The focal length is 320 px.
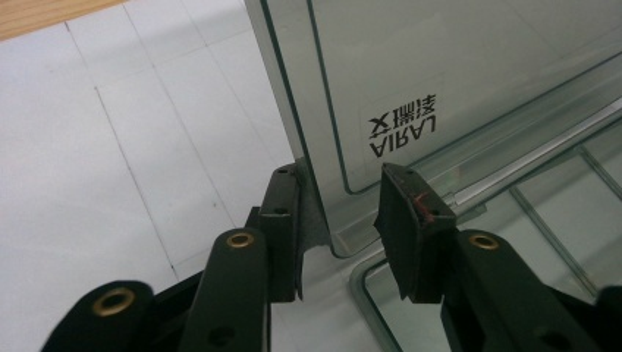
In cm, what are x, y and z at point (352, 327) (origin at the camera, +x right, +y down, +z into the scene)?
(1.7, 6.2, 13.0)

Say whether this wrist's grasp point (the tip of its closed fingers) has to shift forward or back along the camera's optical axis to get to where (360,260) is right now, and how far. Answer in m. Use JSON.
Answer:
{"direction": "forward", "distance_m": 0.026}

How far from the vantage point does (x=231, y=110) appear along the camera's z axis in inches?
6.43

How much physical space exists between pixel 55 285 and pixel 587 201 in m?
0.24

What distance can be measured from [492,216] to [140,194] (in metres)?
0.16

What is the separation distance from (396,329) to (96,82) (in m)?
0.19

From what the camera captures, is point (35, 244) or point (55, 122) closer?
point (35, 244)

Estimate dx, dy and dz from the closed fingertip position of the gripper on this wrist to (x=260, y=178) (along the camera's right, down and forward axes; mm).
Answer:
(-34, -7, 38)

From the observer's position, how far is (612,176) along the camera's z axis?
0.16 meters

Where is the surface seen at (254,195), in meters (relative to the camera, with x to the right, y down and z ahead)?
(-0.026, 0.009, 0.148)

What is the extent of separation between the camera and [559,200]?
6.12 inches

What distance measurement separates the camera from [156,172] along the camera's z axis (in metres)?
0.15

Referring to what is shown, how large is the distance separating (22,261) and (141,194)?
0.05 m

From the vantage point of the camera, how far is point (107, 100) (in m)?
0.16

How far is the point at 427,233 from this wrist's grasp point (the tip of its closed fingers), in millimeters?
45

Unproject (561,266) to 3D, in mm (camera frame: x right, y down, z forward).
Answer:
(114, 41, 144)

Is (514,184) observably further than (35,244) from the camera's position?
Yes

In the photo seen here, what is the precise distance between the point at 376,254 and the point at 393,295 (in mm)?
18

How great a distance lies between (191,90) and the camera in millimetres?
166

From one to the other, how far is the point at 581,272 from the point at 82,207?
0.23 m

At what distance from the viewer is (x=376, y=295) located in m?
0.13

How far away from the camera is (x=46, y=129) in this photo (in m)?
0.15

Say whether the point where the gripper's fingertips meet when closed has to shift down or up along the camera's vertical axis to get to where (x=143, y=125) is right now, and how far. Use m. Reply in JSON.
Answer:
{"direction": "up", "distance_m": 0.033}

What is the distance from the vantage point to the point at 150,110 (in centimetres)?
16.0
